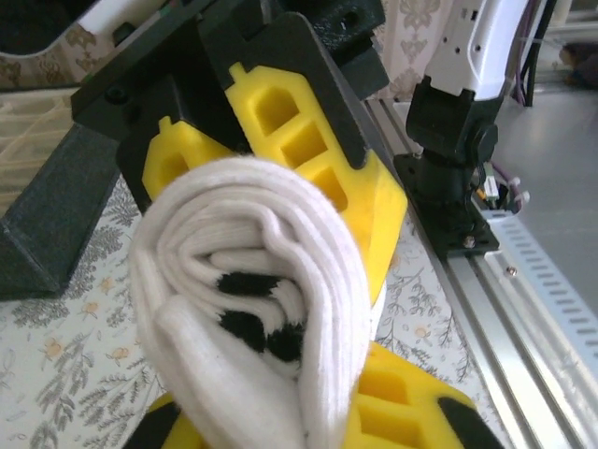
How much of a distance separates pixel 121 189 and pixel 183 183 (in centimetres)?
49.2

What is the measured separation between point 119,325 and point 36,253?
10.1cm

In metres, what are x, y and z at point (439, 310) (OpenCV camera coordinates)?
(0.131, 0.081, 0.345)

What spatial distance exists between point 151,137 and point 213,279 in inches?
2.07

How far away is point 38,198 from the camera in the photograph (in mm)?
343

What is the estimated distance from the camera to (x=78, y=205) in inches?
16.31

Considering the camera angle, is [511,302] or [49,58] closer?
[511,302]

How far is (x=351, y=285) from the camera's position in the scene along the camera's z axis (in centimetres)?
6.0

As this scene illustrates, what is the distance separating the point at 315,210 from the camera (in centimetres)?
6.3

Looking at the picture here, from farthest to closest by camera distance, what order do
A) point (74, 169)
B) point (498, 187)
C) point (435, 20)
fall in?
point (435, 20) → point (498, 187) → point (74, 169)

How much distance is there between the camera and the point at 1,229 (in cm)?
30.3

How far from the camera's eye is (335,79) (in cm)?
8.3

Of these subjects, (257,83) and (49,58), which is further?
(49,58)

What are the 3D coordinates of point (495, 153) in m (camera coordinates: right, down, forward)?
(0.293, -0.108, 0.547)

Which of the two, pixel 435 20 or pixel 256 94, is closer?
pixel 256 94

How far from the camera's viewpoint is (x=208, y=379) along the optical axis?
0.183ft

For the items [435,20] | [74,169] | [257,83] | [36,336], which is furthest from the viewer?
[435,20]

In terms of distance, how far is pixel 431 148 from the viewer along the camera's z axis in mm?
390

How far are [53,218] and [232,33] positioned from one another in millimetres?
365

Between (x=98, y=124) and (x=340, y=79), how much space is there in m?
0.076

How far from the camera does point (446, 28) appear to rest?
0.331 m

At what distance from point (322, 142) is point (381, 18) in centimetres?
5.5

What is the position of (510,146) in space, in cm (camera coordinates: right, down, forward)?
(32.4, -12.2, 56.2)
